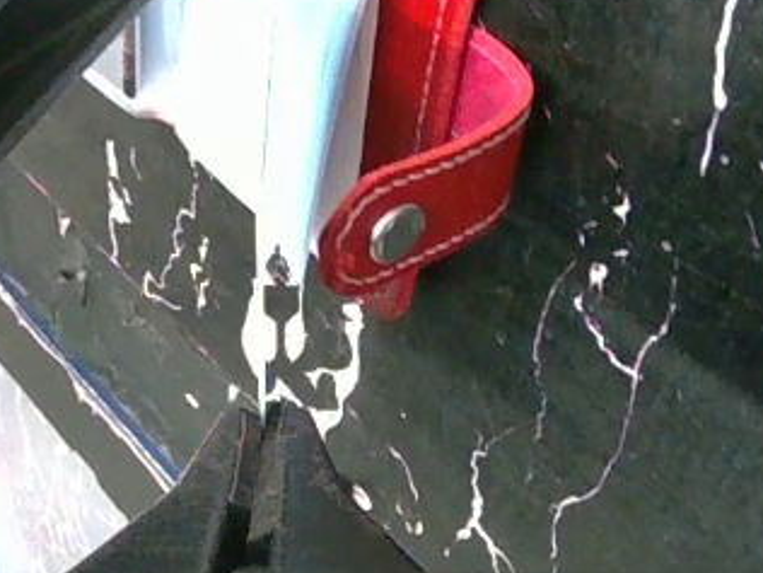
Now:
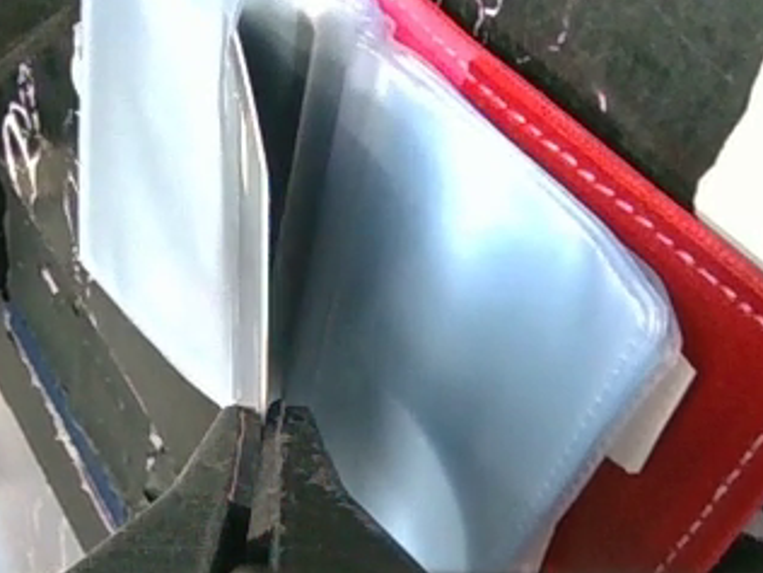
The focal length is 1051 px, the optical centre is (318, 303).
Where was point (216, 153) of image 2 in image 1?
out of view
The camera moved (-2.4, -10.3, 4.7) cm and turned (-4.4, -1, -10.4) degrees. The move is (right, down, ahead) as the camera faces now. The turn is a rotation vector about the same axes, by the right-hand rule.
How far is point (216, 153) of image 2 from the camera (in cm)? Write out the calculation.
Match in image 1: out of view, so can't triangulate
Depth ≈ 18.2 cm
